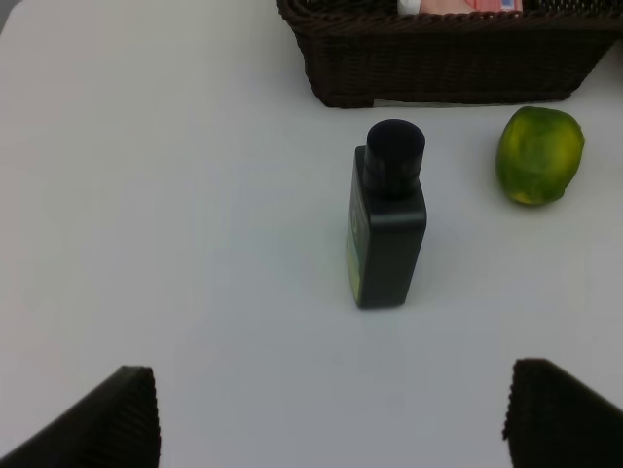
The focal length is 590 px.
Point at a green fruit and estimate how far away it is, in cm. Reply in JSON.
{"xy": [541, 141], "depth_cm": 43.6}
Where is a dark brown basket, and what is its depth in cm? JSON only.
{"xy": [368, 54], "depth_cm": 47.2}
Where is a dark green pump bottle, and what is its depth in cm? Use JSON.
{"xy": [387, 209], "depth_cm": 33.5}
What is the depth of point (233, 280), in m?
0.425
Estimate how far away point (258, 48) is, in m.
0.584
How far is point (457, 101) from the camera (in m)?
0.530
